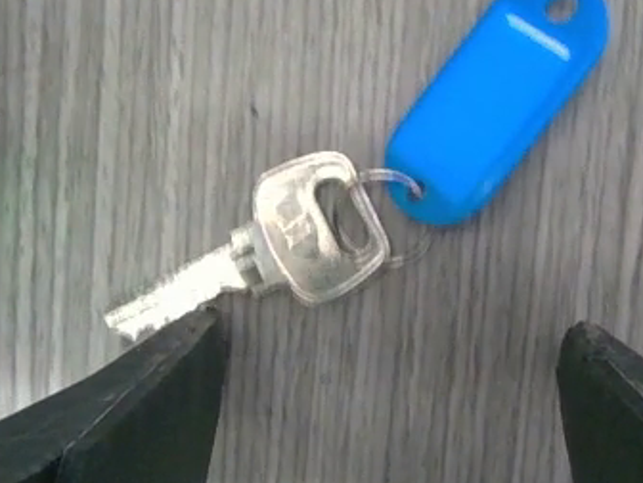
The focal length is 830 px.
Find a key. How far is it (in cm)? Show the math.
Position in the image: (288, 252)
Endpoints: (115, 328), (368, 201)
Size in pixels = sqrt((368 - 115)^2 + (328 - 201)^2) = 283 px
Actual size: about 5.2 cm
Depth = focal length * actual size / size in pixels = 830 * 5.2 / 283 = 15.3 cm
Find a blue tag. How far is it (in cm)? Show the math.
Position in the image: (513, 73)
Endpoints: (449, 60), (542, 132)
Size in pixels = sqrt((542 - 449)^2 + (132 - 60)^2) = 118 px
Actual size: about 2.0 cm
Depth = focal length * actual size / size in pixels = 830 * 2.0 / 118 = 14.1 cm
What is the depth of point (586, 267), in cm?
15.0
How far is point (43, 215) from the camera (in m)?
0.150
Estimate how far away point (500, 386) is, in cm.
15.3
